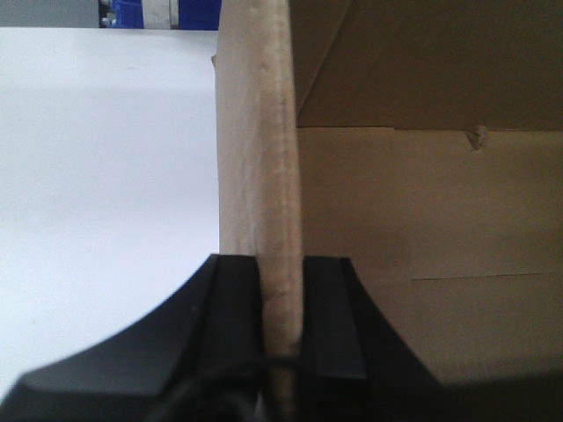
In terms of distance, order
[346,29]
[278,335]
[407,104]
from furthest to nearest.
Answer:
[407,104], [346,29], [278,335]

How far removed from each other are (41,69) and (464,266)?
21.70 inches

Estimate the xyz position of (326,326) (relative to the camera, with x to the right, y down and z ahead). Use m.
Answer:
(0.011, 0.026, 0.085)

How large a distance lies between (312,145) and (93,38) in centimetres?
41.9

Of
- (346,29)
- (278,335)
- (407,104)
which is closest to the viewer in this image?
(278,335)

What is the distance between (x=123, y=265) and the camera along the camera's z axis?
0.443m

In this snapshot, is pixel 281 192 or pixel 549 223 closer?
pixel 281 192

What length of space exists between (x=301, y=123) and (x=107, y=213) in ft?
0.785

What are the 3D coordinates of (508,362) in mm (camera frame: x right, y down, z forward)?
(182, 132, 338)

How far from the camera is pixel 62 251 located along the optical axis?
44.0 cm

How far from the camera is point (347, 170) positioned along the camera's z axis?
0.361 meters

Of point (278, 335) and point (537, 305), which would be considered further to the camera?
point (537, 305)

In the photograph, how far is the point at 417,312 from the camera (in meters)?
0.339

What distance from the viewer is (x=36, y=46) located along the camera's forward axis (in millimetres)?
590

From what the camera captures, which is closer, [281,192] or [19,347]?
[281,192]

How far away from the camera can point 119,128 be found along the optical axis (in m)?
0.540

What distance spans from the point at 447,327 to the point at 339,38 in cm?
23.3

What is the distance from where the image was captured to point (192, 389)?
2.67 inches

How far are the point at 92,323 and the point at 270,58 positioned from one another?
0.379 m

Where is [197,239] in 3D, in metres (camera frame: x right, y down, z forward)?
(-0.081, 0.052, 0.472)

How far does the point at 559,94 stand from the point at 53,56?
1.910ft

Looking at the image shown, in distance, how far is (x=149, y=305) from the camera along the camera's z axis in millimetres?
424

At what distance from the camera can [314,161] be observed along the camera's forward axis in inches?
14.29
